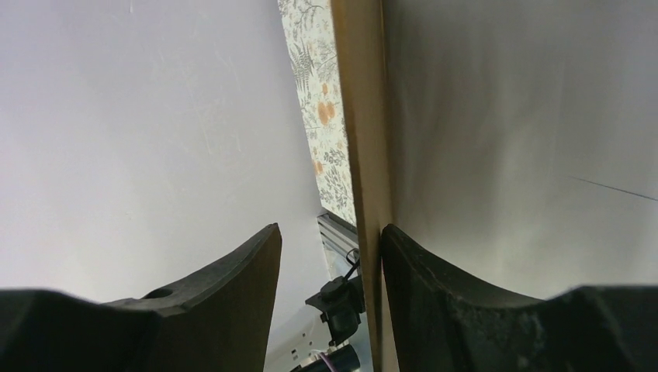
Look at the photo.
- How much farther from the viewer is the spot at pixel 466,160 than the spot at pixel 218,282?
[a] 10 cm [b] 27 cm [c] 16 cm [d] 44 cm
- b
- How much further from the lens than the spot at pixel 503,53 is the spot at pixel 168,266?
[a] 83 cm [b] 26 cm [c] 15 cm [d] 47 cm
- d
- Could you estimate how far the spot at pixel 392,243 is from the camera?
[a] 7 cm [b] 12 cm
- b
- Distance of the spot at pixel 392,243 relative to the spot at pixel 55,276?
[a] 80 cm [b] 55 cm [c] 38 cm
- a
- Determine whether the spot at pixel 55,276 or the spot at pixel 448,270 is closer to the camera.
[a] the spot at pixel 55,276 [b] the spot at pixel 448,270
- b
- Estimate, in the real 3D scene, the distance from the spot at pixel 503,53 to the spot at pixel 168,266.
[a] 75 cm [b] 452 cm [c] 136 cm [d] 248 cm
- a
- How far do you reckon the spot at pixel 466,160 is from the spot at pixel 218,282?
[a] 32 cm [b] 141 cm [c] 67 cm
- a
